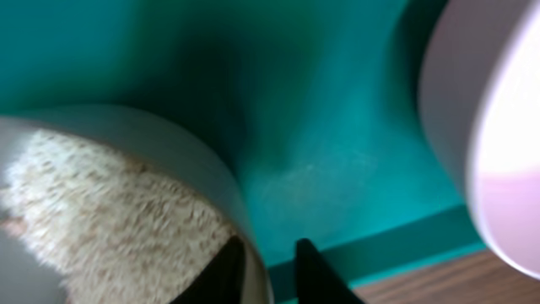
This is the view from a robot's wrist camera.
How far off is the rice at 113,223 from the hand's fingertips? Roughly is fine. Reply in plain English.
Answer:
Straight-line range from the fingertips to the rice at 113,223: 0.07 m.
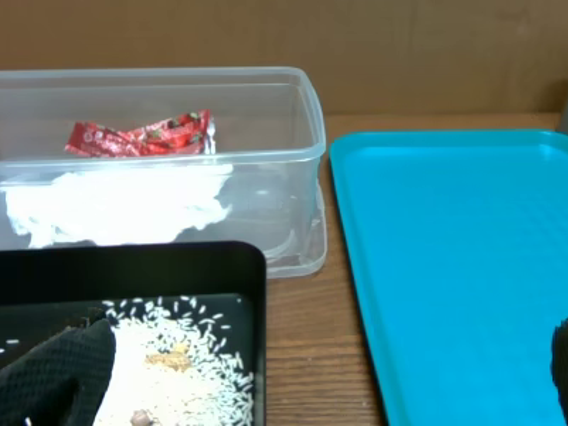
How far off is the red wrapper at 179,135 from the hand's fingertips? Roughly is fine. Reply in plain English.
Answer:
Straight-line range from the fingertips to the red wrapper at 179,135: 0.39 m.
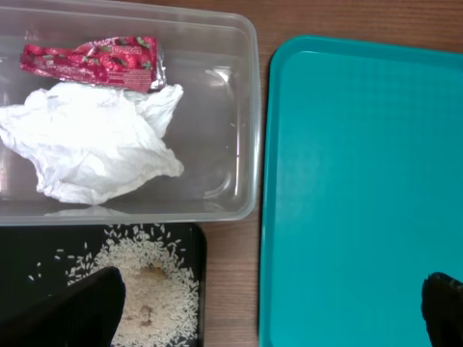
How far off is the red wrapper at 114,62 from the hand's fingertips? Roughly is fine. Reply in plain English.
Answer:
Straight-line range from the fingertips to the red wrapper at 114,62: 0.32 m.
